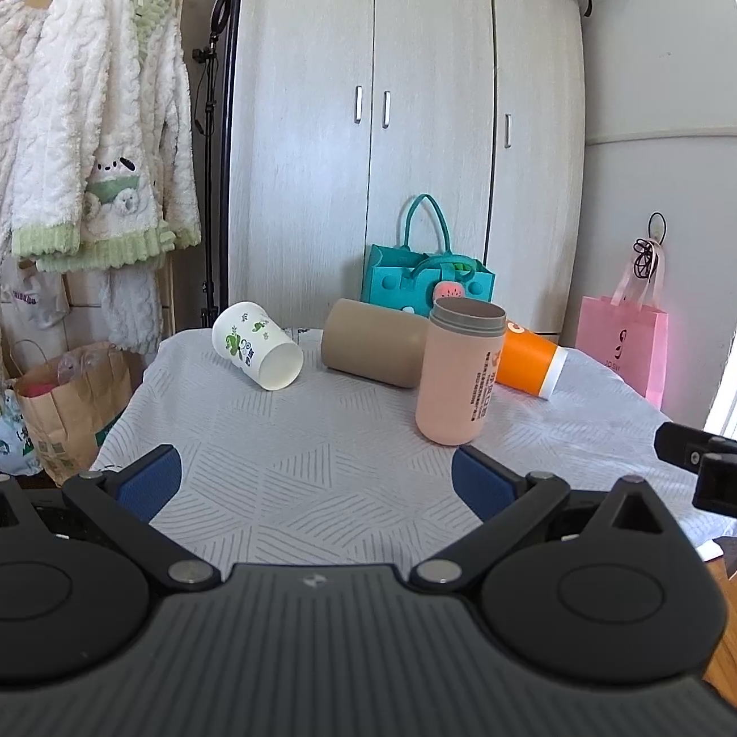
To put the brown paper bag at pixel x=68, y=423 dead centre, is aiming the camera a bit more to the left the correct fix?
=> Yes.
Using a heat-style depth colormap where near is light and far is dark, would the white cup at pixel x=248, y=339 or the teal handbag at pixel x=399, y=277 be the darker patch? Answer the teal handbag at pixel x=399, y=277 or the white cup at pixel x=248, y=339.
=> The teal handbag.
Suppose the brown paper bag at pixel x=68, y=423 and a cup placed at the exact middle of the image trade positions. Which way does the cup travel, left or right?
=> Left.
